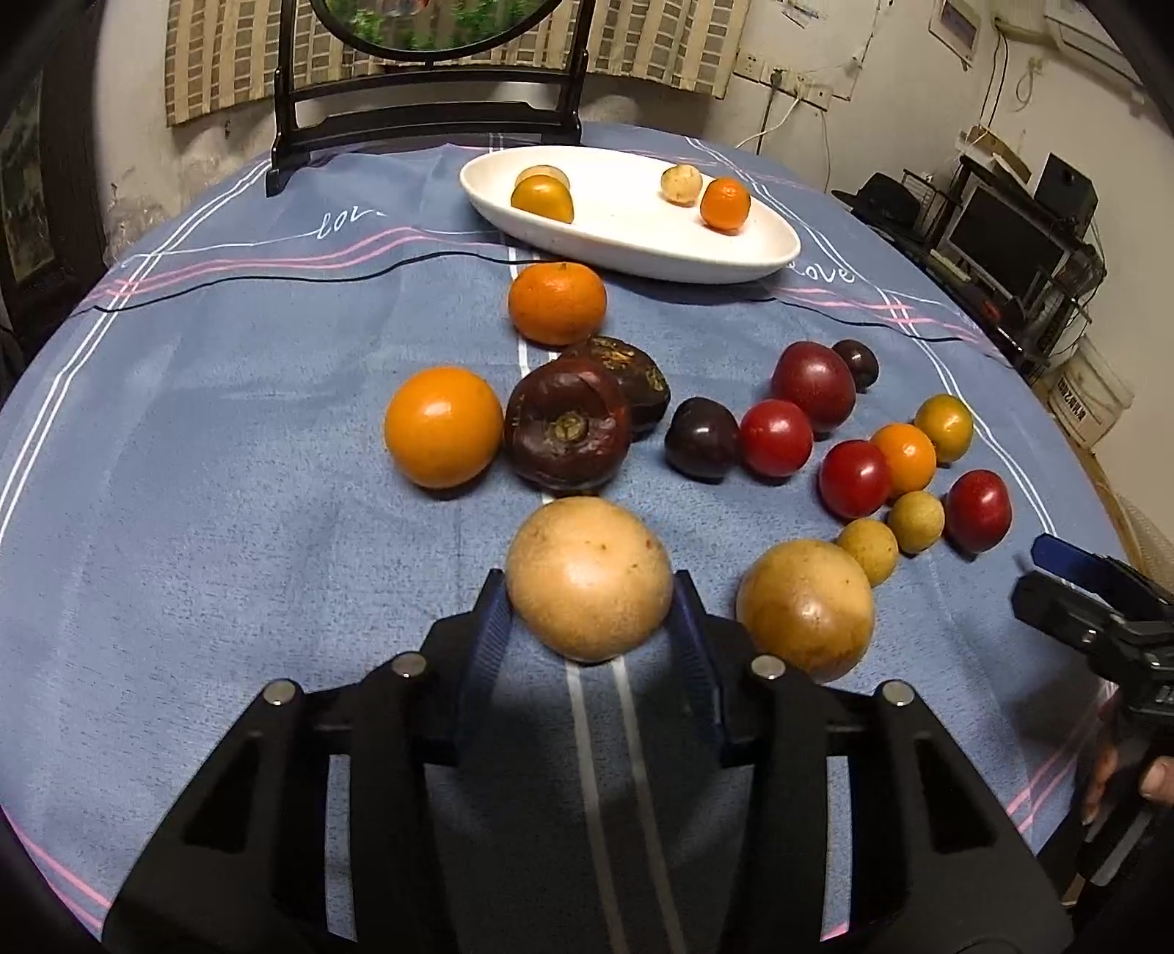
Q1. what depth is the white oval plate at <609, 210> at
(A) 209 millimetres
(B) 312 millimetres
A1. B

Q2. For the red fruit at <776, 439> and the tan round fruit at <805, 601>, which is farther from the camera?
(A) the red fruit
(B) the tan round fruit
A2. A

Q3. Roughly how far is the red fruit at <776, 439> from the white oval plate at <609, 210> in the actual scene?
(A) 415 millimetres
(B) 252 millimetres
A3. B

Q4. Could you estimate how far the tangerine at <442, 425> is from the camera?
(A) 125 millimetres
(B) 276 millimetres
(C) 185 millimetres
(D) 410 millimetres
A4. A

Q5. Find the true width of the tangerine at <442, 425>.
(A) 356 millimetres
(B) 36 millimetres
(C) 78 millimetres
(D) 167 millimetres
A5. B

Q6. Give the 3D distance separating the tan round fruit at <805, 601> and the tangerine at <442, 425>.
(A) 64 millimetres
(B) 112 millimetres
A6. B

